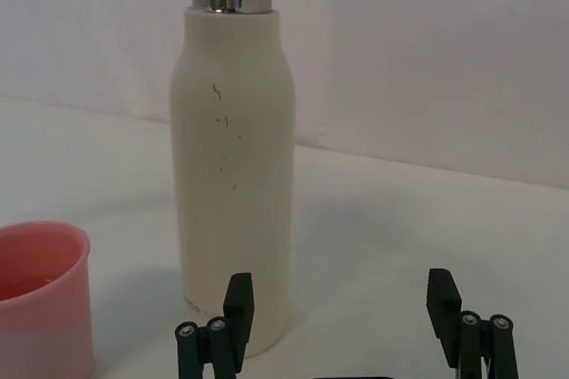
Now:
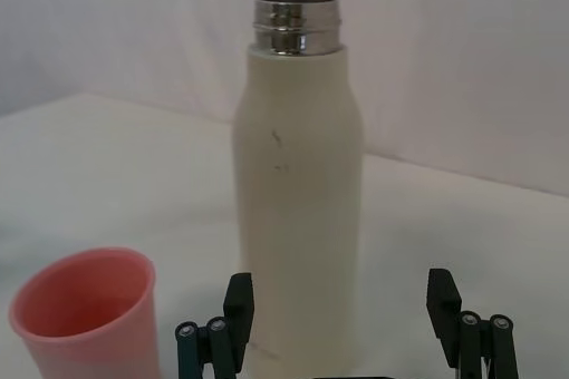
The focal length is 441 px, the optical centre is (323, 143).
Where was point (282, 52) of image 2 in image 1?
[220, 11]
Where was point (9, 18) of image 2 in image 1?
out of view
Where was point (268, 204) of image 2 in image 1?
[208, 159]
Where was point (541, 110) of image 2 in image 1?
[447, 94]
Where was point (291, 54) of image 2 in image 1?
[229, 12]
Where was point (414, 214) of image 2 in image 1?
[339, 193]
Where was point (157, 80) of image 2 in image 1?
[67, 76]
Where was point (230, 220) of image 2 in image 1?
[156, 208]
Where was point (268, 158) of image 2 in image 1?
[208, 113]
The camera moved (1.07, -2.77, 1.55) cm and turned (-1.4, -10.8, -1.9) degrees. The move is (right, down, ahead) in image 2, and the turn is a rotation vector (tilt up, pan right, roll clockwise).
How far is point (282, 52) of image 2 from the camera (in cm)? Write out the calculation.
Match in image 1: (220, 11)
Lens distortion: small
Corrected for the turn = (220, 11) rotated by (1.4, 10.8, 1.9) degrees = (309, 1)
Parallax in y = 1 - 52 = -51 px
Pixels from centre = 1 - 143 = -142 px
Depth = (focal length × move down - pixels from centre × move ahead) / parallax = (441 × (-2.77) - (-142) × 1.55) / (-51) = (-1221.57 - (-220.1)) / (-51) = -1001.47 / (-51) = 19.6 cm
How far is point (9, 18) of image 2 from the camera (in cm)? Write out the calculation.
Match in image 1: out of view, so can't triangulate
Estimated depth ≈ 76.9 cm
